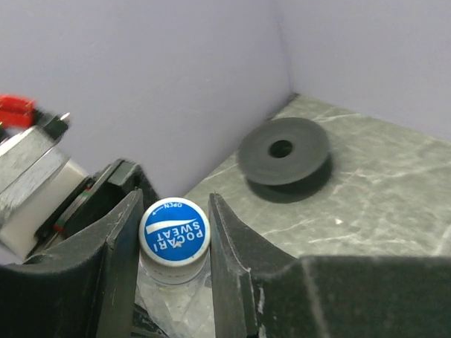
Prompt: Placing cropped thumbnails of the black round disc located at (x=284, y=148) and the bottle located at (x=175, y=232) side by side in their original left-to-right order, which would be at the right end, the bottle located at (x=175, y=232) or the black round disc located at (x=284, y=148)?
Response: the black round disc

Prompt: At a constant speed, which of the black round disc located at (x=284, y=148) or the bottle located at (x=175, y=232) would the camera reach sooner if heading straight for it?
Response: the bottle

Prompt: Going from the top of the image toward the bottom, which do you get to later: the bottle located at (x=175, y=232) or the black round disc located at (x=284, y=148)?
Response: the bottle

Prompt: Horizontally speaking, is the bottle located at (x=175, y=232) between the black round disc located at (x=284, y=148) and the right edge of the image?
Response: no

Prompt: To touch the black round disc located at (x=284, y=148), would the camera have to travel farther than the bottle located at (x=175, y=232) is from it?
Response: yes

